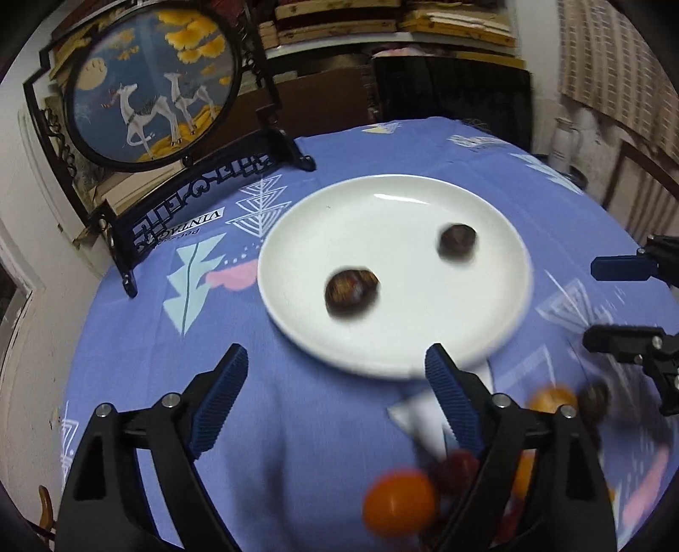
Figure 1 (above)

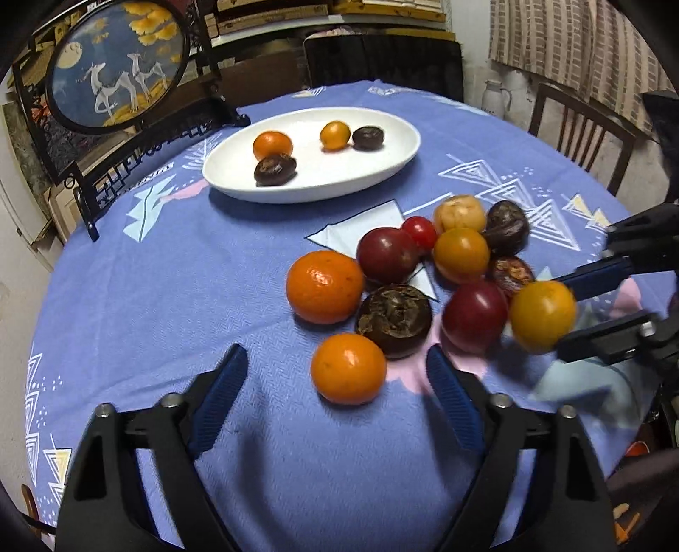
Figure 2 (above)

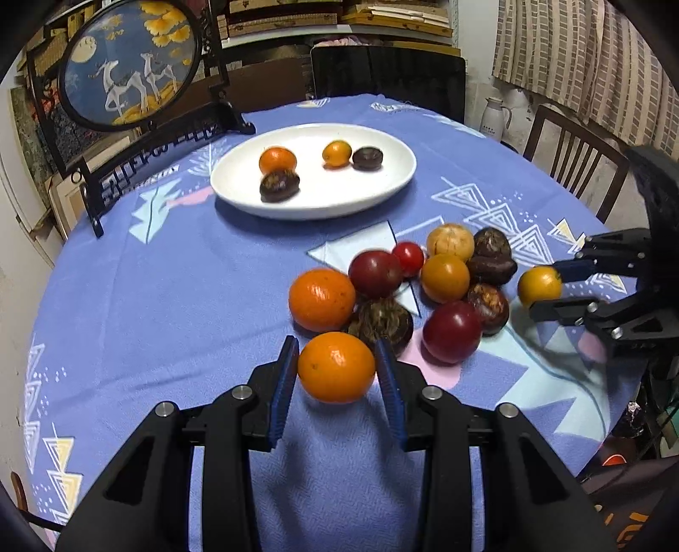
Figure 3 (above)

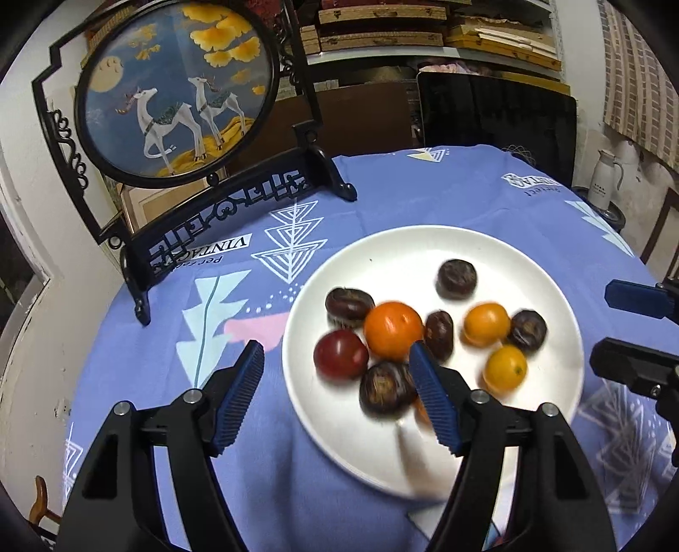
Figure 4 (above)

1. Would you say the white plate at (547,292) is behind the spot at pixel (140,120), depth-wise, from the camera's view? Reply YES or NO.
NO
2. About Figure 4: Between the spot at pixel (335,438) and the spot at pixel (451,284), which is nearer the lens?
the spot at pixel (335,438)
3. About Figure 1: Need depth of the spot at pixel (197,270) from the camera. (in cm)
30.6 cm
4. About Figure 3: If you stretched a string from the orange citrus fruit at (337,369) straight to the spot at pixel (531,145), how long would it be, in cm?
90.5 cm
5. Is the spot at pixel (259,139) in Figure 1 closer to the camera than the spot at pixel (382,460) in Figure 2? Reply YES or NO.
NO
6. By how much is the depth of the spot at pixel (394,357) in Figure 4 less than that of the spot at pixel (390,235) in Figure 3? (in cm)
6.6 cm
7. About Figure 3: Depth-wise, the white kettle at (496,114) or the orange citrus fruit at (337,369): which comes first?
the orange citrus fruit
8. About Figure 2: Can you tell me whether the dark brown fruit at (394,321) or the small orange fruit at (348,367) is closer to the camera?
the small orange fruit
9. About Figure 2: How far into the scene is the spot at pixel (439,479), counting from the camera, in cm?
9.2 cm
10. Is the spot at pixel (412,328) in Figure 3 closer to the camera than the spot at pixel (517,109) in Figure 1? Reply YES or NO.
YES
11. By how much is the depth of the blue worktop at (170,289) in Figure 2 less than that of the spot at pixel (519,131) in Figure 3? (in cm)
84.2 cm
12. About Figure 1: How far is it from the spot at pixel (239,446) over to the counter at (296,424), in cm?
5.0 cm
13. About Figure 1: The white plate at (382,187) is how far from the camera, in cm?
31.5 cm
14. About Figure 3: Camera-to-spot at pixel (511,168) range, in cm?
33.7 cm
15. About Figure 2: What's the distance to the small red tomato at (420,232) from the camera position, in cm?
16.8 cm
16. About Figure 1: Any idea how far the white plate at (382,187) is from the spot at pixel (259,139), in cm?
26.9 cm
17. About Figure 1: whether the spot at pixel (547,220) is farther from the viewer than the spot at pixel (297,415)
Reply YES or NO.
YES
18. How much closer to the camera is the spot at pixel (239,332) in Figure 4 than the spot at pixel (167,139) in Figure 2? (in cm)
13.2 cm
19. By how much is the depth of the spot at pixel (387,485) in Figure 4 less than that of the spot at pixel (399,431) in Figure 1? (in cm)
4.2 cm
